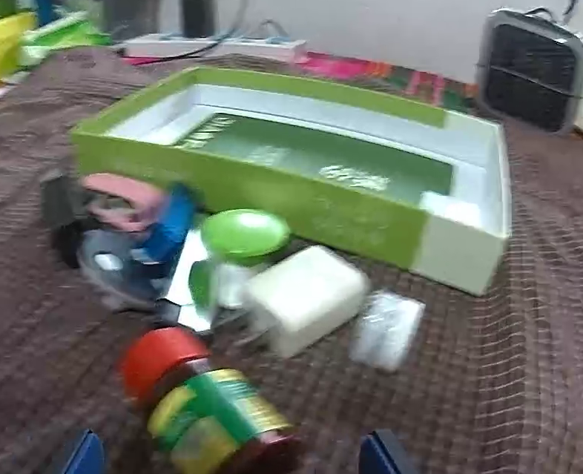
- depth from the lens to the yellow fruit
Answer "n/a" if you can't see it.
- n/a
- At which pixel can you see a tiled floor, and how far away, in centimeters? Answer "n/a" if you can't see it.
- n/a
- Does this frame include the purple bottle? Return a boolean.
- false
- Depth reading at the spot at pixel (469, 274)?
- approximately 20.1 cm
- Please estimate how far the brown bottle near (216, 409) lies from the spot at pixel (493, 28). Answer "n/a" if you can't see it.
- approximately 46.9 cm
